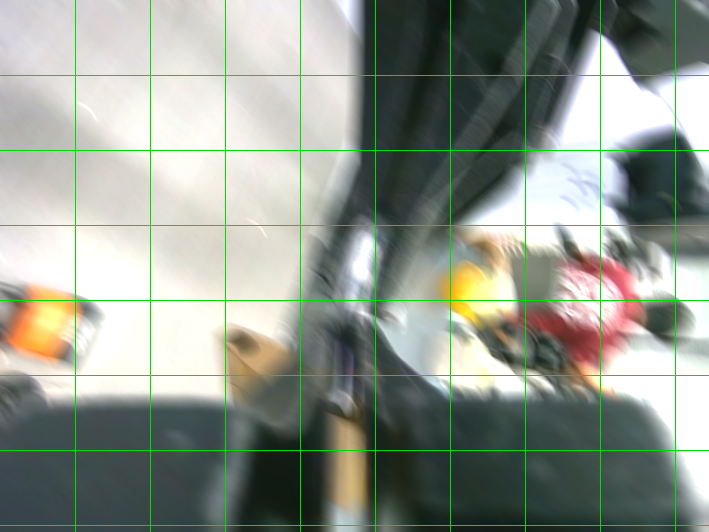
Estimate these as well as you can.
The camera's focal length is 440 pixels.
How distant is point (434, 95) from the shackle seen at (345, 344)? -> 7.3 centimeters
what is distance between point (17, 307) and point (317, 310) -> 32.9 centimeters
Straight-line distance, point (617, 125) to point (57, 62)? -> 76.5 centimeters
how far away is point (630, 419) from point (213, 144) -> 45.1 centimeters
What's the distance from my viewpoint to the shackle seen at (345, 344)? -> 12.7 centimeters
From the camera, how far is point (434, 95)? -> 11.4 centimeters
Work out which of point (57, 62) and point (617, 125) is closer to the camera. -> point (57, 62)
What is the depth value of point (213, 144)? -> 43.2 centimeters
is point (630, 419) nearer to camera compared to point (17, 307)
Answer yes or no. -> yes
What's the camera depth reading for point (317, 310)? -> 56.7 centimeters
